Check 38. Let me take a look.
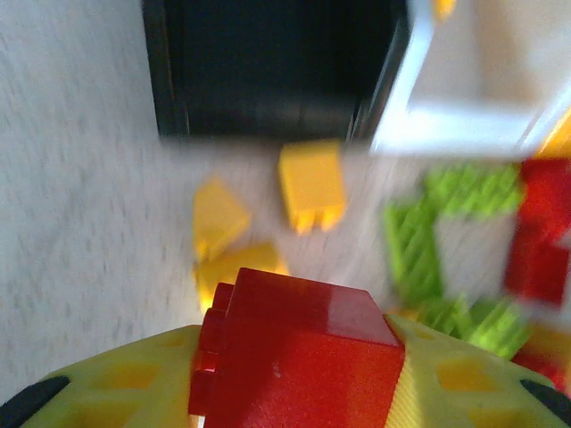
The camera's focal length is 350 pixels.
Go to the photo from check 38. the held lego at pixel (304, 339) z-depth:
7cm
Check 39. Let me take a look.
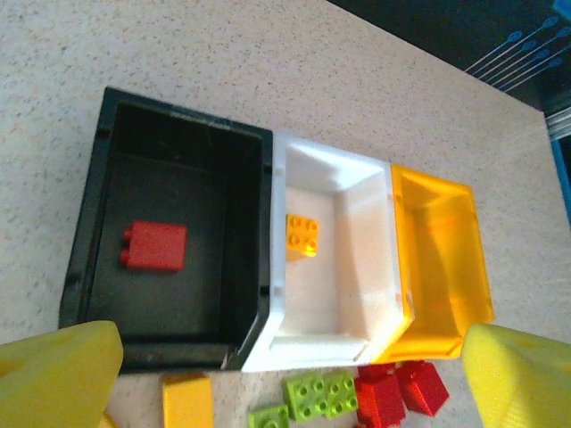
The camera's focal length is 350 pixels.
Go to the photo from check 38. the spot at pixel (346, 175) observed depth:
23cm
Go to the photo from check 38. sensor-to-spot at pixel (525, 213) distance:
25cm
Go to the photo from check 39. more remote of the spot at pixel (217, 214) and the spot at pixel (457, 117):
the spot at pixel (457, 117)
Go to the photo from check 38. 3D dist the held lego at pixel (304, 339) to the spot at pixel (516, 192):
23cm
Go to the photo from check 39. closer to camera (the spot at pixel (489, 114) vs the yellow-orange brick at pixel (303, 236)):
the yellow-orange brick at pixel (303, 236)
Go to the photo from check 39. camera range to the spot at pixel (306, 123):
39cm
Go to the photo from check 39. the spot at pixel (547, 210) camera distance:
60cm
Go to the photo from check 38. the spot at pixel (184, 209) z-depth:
21cm
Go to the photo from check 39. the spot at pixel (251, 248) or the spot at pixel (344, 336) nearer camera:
the spot at pixel (251, 248)
